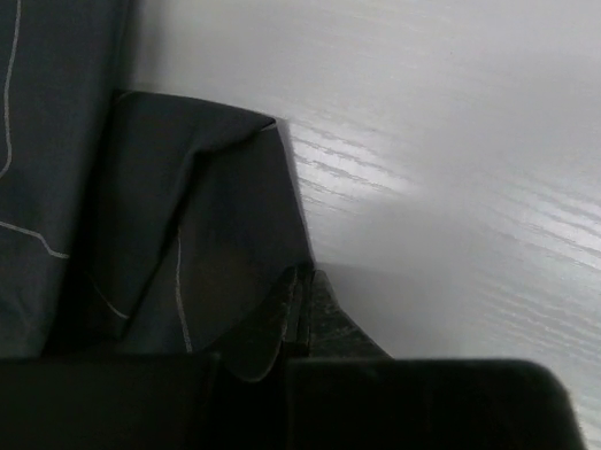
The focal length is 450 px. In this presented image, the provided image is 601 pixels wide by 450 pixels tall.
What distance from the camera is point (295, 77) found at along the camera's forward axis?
5.60 inches

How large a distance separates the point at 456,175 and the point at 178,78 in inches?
3.80

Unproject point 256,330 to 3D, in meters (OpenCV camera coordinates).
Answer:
(-0.009, 0.022, 0.093)

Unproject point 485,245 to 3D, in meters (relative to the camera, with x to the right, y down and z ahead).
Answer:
(0.055, 0.006, 0.130)

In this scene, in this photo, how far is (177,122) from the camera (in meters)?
0.144

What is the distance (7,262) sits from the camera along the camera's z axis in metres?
0.148

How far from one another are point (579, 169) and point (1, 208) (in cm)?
18.0

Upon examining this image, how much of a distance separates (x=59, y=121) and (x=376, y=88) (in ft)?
0.329

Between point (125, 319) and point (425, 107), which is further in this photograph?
point (125, 319)

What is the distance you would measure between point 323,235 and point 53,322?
0.089 meters

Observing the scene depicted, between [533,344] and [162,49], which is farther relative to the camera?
[162,49]

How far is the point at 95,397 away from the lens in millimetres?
33

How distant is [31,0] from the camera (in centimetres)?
15.3

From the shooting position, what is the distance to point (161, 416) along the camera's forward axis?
0.106 feet

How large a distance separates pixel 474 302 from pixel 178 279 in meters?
0.095

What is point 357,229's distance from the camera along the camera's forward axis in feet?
0.461

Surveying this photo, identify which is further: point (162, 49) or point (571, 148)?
point (162, 49)

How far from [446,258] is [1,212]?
0.144 m

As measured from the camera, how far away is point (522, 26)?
12.3 centimetres

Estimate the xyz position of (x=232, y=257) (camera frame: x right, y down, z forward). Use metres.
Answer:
(-0.022, 0.011, 0.146)

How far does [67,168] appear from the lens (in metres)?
0.143
